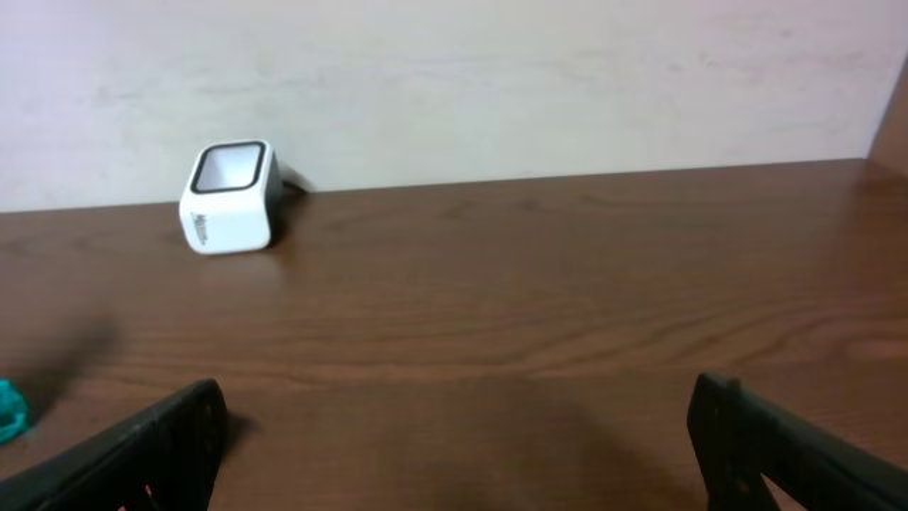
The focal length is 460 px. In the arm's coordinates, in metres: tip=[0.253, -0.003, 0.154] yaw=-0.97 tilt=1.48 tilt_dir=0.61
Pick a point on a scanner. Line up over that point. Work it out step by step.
Scanner: at (227, 198)
Where the gripper would land: below the picture
Error right in the picture ≈ -0.235 m
Error up in the picture ≈ 0.365 m
Picture right, in the arm's axes = (cos(yaw), sin(yaw)) = (cos(-0.97), sin(-0.97)) = (0.565, -0.825)
Picture up, in the arm's axes = (-sin(yaw), cos(yaw)) = (0.825, 0.565)
Move = error right * picture right + error up * picture up = -0.235 * (0.565, -0.825) + 0.365 * (0.825, 0.565) = (0.168, 0.400) m
Target = tip + move = (0.253, -0.003) + (0.168, 0.400) = (0.421, 0.397) m
Distance to move = sqrt(0.168^2 + 0.400^2) = 0.434 m
Lined up to begin with (within 0.02 m)? 0.434 >= 0.02, so no
